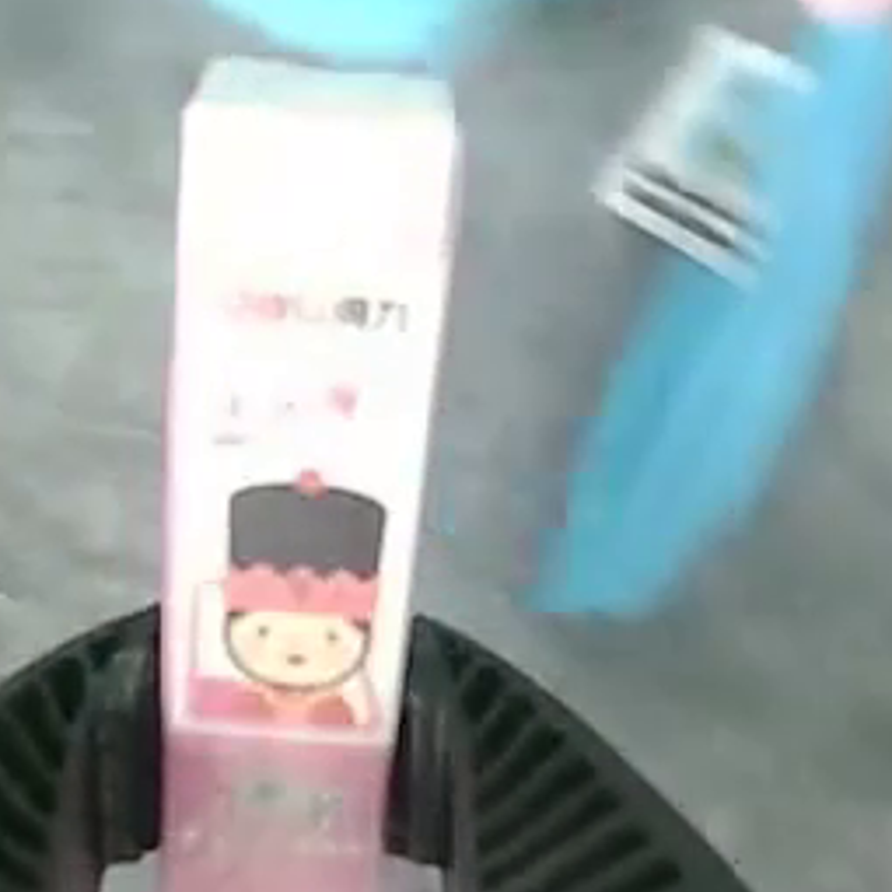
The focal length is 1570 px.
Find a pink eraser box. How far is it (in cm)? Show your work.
Location: (306, 452)
Edge pixels: (164, 487), (422, 504)
Span in the image = sqrt((422 - 164)**2 + (504 - 487)**2) = 259 px
True span ~ 1.9 cm
Depth = focal length * true span / span in the image = 1570 * 1.9 / 259 = 11.5 cm
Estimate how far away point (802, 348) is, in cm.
22.9
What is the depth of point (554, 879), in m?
0.100
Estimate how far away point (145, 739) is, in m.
0.120
